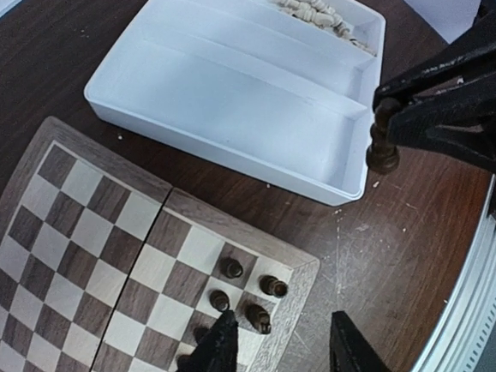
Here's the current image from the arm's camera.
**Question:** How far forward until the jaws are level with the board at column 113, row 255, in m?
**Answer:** 0.088 meters

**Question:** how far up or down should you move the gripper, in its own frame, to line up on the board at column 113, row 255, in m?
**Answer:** down: 0.052 meters

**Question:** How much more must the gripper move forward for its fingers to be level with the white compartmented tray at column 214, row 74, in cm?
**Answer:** 24.0 centimeters

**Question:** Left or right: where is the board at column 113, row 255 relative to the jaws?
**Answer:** left

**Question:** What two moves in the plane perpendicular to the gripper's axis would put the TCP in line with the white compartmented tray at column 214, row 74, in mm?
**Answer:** left: 74 millimeters, up: 65 millimeters

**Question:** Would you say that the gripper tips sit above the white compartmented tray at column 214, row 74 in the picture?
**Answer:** no

